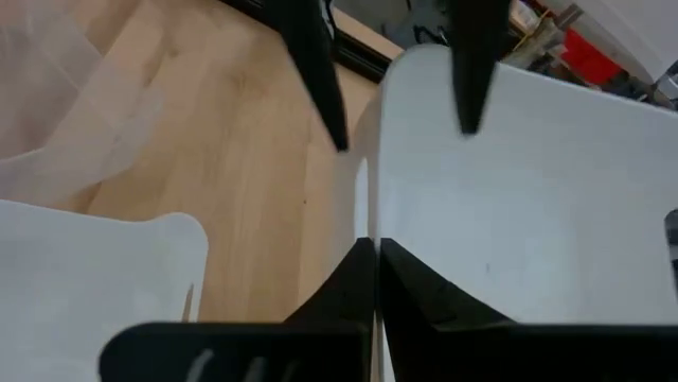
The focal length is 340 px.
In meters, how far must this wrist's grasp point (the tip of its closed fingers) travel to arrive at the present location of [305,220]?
0.272

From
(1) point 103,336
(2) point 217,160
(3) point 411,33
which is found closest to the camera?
(1) point 103,336

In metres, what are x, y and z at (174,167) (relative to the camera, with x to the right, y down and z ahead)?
(-0.155, -0.025, 0.326)

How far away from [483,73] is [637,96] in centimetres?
381.7

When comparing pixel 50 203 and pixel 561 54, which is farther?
pixel 561 54

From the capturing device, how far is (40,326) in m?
0.218

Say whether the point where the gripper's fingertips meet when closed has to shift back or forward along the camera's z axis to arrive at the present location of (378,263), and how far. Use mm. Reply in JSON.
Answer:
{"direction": "back", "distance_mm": 19}

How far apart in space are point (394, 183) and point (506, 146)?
6.8 centimetres

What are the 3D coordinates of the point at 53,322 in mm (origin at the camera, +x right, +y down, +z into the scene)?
(-186, 84, 222)

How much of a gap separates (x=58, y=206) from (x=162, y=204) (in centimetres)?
7.2

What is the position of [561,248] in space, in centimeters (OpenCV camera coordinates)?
(13.5, 3.3, 20.6)

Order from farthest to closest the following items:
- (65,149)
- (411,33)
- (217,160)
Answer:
(411,33) → (217,160) → (65,149)

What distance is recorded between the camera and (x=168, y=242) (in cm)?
24.0

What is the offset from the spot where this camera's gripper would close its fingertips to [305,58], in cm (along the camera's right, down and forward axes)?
(-2.0, -5.7, -1.0)

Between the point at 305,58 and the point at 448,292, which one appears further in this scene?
the point at 305,58

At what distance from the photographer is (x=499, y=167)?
19.1 cm

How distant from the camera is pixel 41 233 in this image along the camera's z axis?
221 mm

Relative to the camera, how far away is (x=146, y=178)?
306mm

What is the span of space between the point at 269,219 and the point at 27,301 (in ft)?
0.629

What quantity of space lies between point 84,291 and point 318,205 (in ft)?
0.752

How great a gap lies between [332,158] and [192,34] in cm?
23.7

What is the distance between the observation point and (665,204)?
0.664 feet

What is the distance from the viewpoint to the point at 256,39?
498mm

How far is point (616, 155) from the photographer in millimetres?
193

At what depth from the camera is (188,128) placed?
0.356 meters

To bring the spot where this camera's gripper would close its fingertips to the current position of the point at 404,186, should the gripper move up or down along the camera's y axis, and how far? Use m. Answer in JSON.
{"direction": "up", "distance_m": 0.022}

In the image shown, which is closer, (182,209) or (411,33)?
(182,209)
